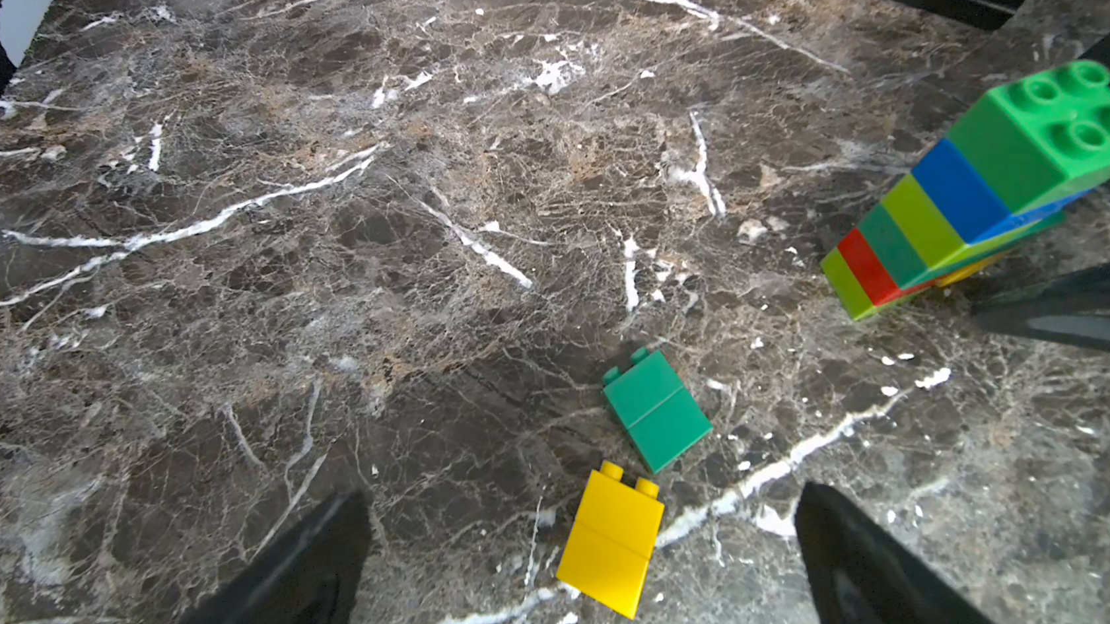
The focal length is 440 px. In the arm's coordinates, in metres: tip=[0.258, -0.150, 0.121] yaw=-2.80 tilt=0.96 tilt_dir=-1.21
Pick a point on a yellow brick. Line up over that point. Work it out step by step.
Yellow brick: at (608, 549)
Going straight down, the gripper lands at: (582, 504)
Offset right in the picture ≈ 0.010 m
Offset up in the picture ≈ -0.014 m
Picture right, in the arm's axes = (cos(yaw), sin(yaw)) = (cos(-2.80), sin(-2.80)) = (-0.942, -0.335)
Picture up, in the arm's axes = (-sin(yaw), cos(yaw)) = (0.335, -0.942)
Move = offset right * picture right + offset up * picture up = 0.010 * (-0.942, -0.335) + (-0.014) * (0.335, -0.942) = (-0.014, 0.010) m
Goal = tip + move = (0.258, -0.150) + (-0.014, 0.010) = (0.244, -0.140) m
Distance to move = sqrt((-0.014)^2 + 0.010^2) = 0.017 m
Lined up before the move (within 0.02 m)? 0.017 < 0.02, so yes
